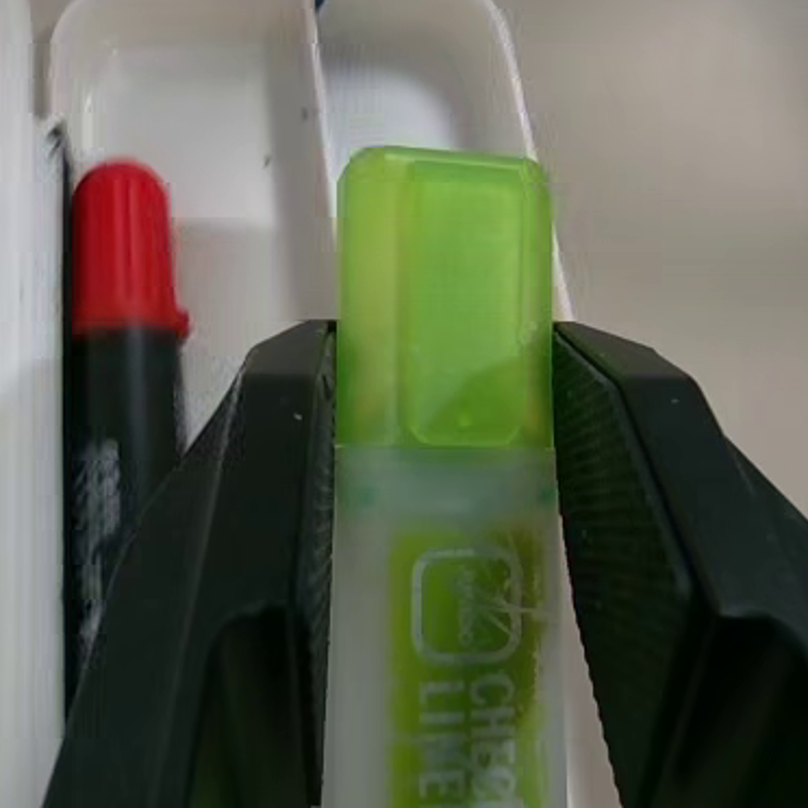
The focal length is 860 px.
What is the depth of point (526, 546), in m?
0.087
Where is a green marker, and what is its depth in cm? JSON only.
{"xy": [444, 709], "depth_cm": 8.2}
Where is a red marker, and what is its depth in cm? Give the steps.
Position in the image: (127, 313)
Endpoints: (65, 433), (180, 437)
Size in pixels = √((180 - 65)² + (437 - 433)²) = 115 px
Actual size ≈ 1.7 cm
Distance from the camera = focal length × actual size / size in pixels = 860 × 1.7 / 115 = 12.7 cm
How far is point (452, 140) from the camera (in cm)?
17.4
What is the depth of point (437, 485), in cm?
8.6
